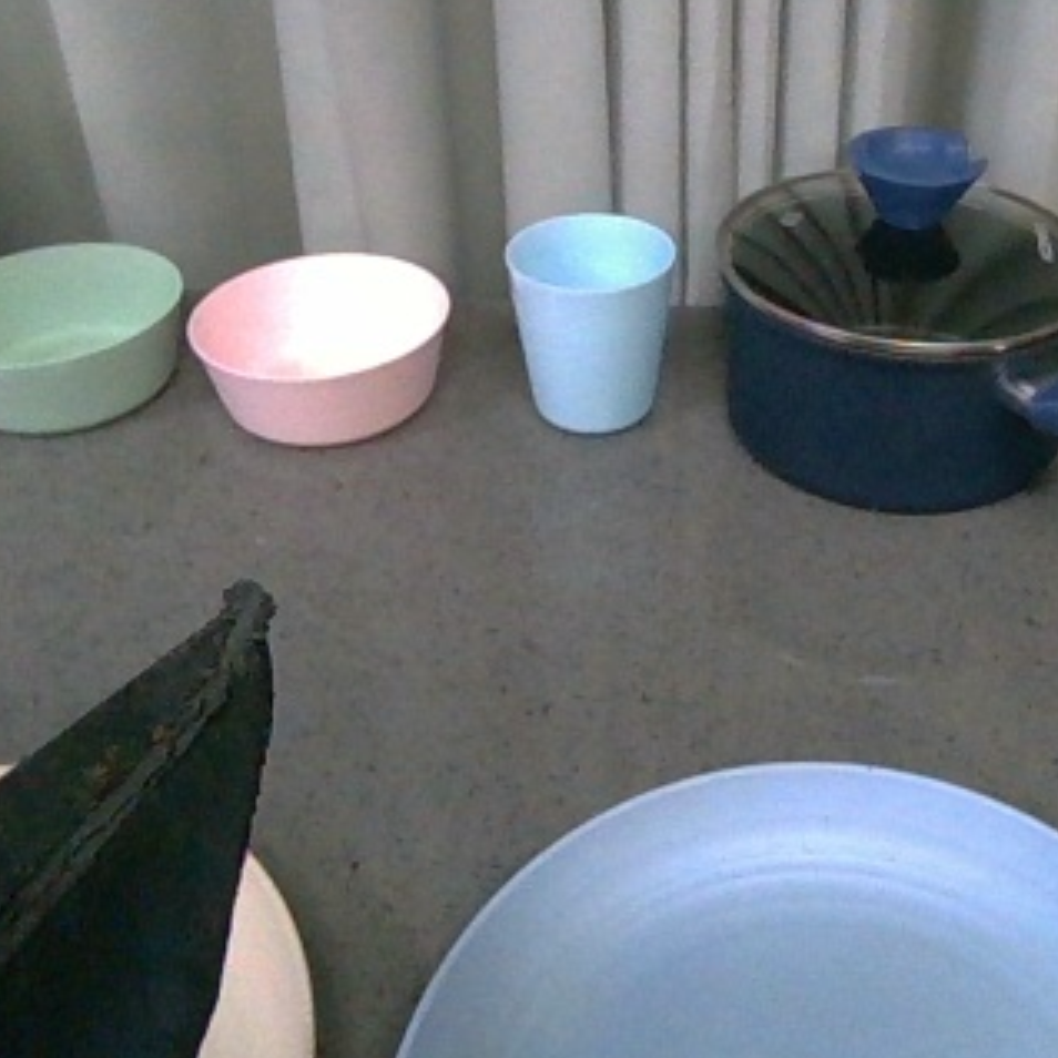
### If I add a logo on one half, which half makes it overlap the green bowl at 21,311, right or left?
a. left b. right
a.

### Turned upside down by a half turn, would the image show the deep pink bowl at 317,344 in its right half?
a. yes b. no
a.

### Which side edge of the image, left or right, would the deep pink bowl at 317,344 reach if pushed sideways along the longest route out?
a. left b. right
b.

